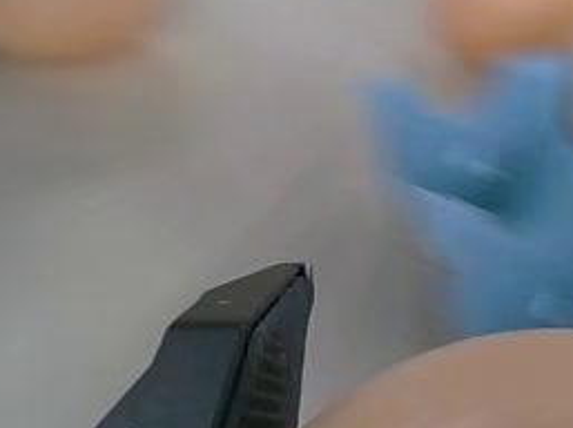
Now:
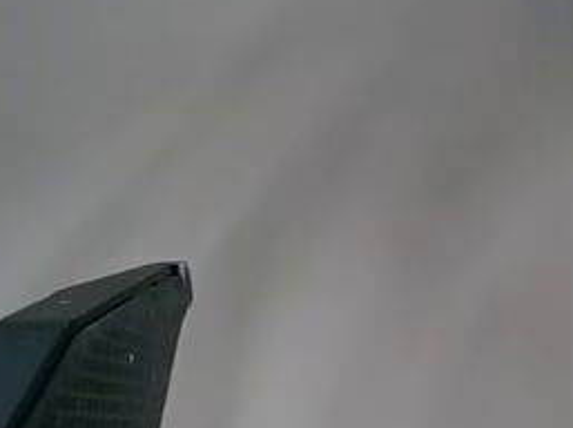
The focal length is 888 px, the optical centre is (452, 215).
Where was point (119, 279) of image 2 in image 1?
on the gripper
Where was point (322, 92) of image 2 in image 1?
out of view
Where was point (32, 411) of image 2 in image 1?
on the gripper
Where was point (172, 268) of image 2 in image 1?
on the gripper
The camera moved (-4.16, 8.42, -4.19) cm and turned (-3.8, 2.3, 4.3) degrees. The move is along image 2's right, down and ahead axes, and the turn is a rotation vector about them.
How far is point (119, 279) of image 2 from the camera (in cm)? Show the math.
In image 1: it moves with the camera, so can't triangulate
Depth ≈ 9.0 cm
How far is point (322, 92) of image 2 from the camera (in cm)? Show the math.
In image 1: out of view, so can't triangulate
Depth ≈ 19.9 cm
